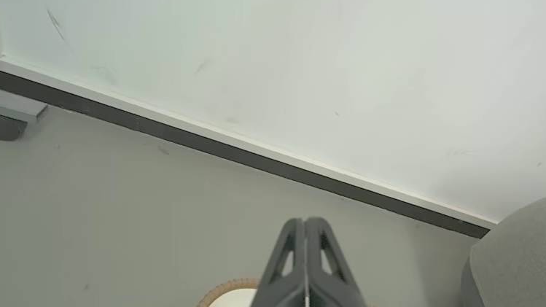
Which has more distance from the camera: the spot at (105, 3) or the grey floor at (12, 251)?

the spot at (105, 3)

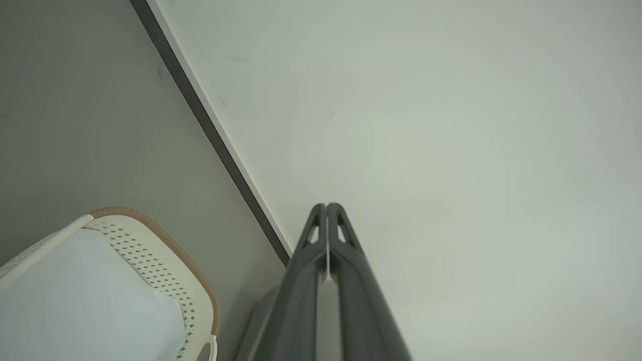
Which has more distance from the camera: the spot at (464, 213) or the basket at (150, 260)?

the spot at (464, 213)

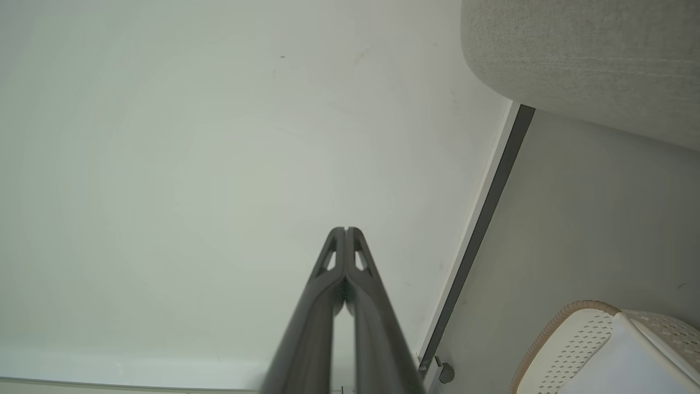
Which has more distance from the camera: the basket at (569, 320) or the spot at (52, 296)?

the spot at (52, 296)

